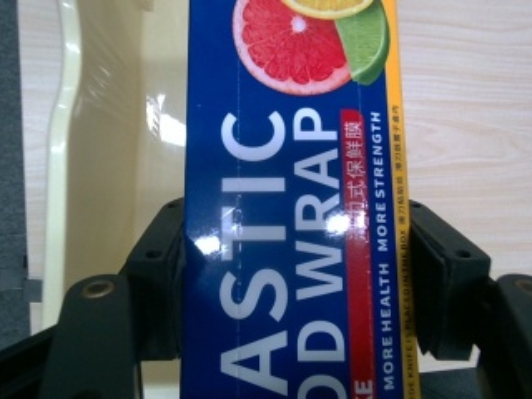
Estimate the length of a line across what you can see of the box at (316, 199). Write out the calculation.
True size ~ 5.2 cm
Opposite edges: (187, 199), (408, 199)
Size in pixels = 408 - 187 = 221 px
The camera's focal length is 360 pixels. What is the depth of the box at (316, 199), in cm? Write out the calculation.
Depth = focal length * true size / size in pixels = 360 * 5.2 / 221 = 8.5 cm
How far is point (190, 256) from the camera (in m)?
0.08
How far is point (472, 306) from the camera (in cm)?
7.4
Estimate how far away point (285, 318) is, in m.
0.08
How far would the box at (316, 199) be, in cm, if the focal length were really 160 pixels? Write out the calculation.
Depth = focal length * true size / size in pixels = 160 * 5.2 / 221 = 3.8 cm
